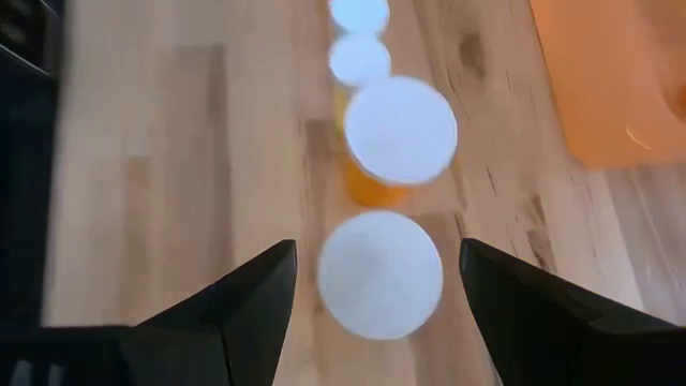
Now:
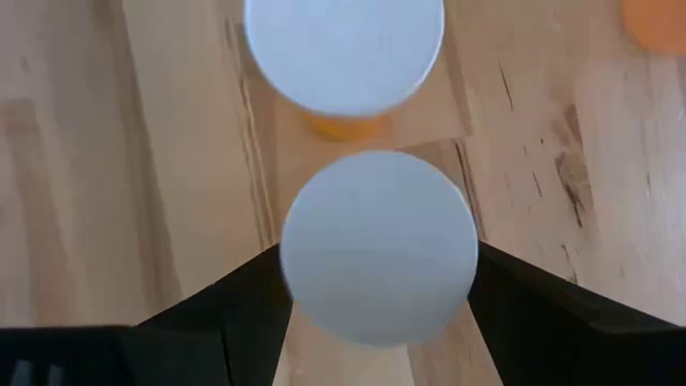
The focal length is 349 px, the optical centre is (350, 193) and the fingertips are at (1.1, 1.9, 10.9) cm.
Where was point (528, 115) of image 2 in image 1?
[507, 199]
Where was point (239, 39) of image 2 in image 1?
[307, 133]
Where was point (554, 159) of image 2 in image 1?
[526, 232]
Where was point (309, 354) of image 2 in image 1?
[333, 364]
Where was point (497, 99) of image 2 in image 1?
[485, 188]
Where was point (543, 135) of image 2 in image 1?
[517, 213]
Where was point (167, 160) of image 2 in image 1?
[242, 208]
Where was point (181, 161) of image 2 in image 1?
[253, 210]
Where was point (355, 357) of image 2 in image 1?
[370, 362]
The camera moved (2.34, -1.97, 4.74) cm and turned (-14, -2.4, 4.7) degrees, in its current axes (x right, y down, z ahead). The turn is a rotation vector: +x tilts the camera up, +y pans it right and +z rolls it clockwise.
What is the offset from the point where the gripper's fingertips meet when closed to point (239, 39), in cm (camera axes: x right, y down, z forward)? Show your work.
In image 1: (307, 133)
Lens distortion: small
Without the rotation = (307, 133) rotated by (14, 2.4, -4.7) degrees = (310, 44)
Disparity in x = 310 - 239 = 71 px
Pixels from centre = 310 - 350 = -40 px
Depth = (focal length * move right - pixels from centre * move ahead) / disparity = (349 * 2.34 - (-40) * 4.74) / 71 = (816.66 - (-189.6)) / 71 = 1006.26 / 71 = 14.2 cm
Right of the camera = (x - centre x) * depth / focal length = (239 - 350) * 14.2 / 349 = -4.5 cm
Down from the camera = (y - centre y) * depth / focal length = (39 - 193) * 14.2 / 349 = -6.3 cm
From the fingertips = (right, down, depth) - fingertips = (-4.5, -6.3, 14.2) - (1.1, 1.9, 10.9) = (-5.6, -8.2, 3.3) cm
Is that point where the fingertips would close? no
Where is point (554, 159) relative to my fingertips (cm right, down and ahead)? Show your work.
In image 1: (526, 232)
Lens distortion: small
Without the rotation = (526, 232) rotated by (14, 2.4, -4.7) degrees = (545, 131)
Disparity in y = 131 - 159 = -28 px
Pixels from centre = 131 - 193 = -62 px
Depth = (focal length * move down - pixels from centre * move ahead) / disparity = (349 * (-1.97) - (-62) * 4.74) / (-28) = (-687.53 - (-293.88)) / (-28) = -393.65 / (-28) = 14.1 cm
Right of the camera = (x - centre x) * depth / focal length = (554 - 350) * 14.1 / 349 = 8.2 cm
Down from the camera = (y - centre y) * depth / focal length = (159 - 193) * 14.1 / 349 = -1.4 cm
From the fingertips = (right, down, depth) - fingertips = (8.2, -1.4, 14.1) - (1.1, 1.9, 10.9) = (7.1, -3.3, 3.2) cm
Is that point where the fingertips would close? no
